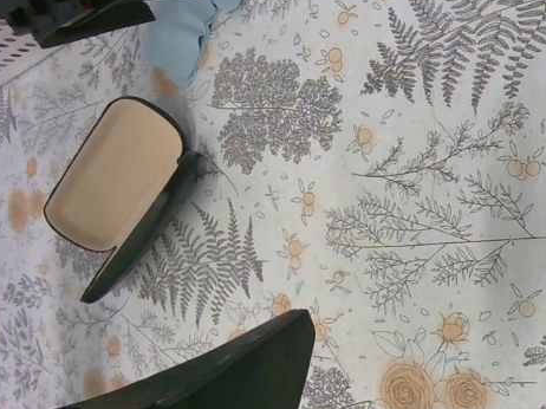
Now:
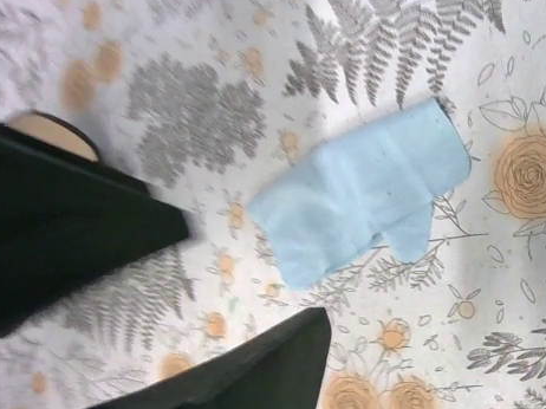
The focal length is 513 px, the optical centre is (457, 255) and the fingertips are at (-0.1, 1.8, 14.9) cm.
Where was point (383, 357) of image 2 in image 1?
[441, 348]
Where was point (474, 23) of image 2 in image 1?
out of view
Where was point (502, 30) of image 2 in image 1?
out of view
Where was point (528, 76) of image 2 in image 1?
out of view
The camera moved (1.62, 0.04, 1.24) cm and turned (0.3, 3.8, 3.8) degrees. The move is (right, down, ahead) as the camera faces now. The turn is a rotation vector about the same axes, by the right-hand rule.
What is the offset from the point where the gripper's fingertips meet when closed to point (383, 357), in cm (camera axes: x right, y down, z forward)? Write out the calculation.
Same point in image 1: (441, 348)
Lens distortion: small
With the camera's turn undone = (441, 348) rotated by (-0.3, -3.8, -3.8) degrees = (413, 353)
Disparity in x = 413 - 383 = 30 px
Pixels from centre = 413 - 457 = -44 px
Depth = (focal length · move right - pixels from centre · move ahead) / disparity = (513 · 1.62 - (-44) · 1.24) / 30 = (831.06 - (-54.56)) / 30 = 885.62 / 30 = 29.5 cm
Right of the camera = (x - centre x) · depth / focal length = (383 - 457) · 29.5 / 513 = -4.3 cm
Down from the camera = (y - centre y) · depth / focal length = (357 - 255) · 29.5 / 513 = 5.9 cm
From the fingertips = (right, down, depth) - fingertips = (-4.3, 5.9, 29.5) - (-0.1, 1.8, 14.9) = (-4.2, 4.1, 14.6) cm
Between the fingers? no
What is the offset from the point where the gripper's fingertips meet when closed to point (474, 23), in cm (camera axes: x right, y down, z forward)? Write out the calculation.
Same point in image 1: out of view, so can't triangulate
Depth ≈ 25.8 cm
Right of the camera = (x - centre x) · depth / focal length = (474 - 457) · 25.8 / 513 = 0.9 cm
Down from the camera = (y - centre y) · depth / focal length = (23 - 255) · 25.8 / 513 = -11.7 cm
From the fingertips = (right, down, depth) - fingertips = (0.9, -11.7, 25.8) - (-0.1, 1.8, 14.9) = (1.0, -13.5, 10.9) cm
Between the fingers? no
